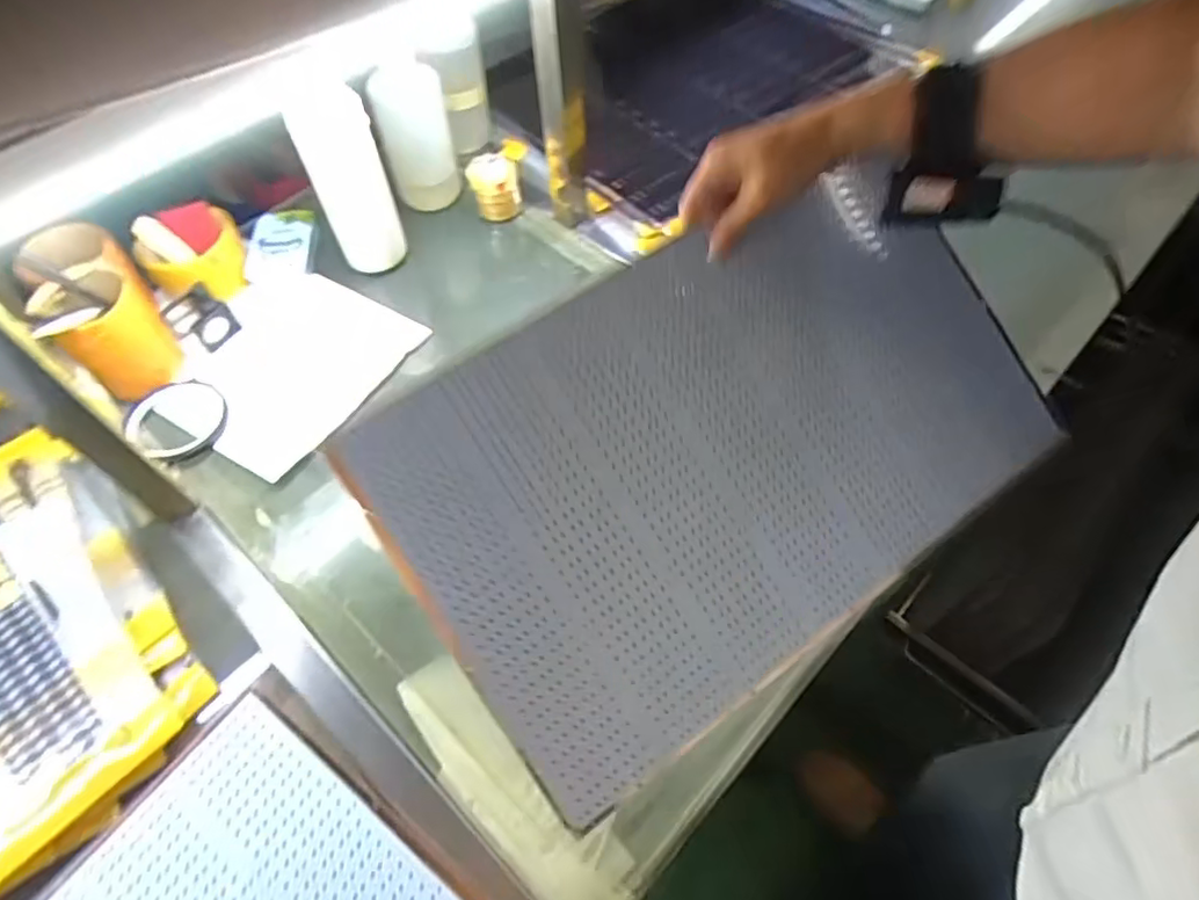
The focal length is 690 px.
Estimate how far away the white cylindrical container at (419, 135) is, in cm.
76.5
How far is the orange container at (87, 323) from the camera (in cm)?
63.8
